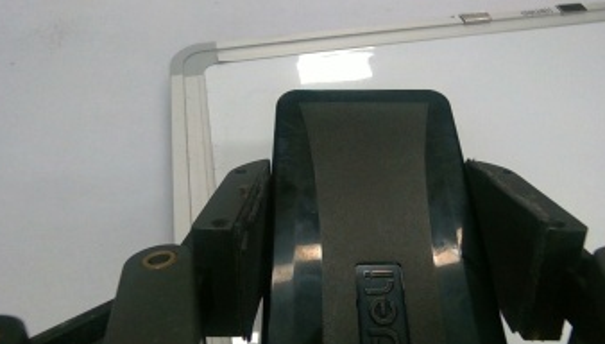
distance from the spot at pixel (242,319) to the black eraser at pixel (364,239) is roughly 0.030 m
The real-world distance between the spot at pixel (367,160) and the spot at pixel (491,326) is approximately 0.046 m.
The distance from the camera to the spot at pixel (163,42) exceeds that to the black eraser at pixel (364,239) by 0.158 m.
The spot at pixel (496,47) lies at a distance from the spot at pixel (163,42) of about 0.198 m.
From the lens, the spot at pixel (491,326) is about 0.072 m away.
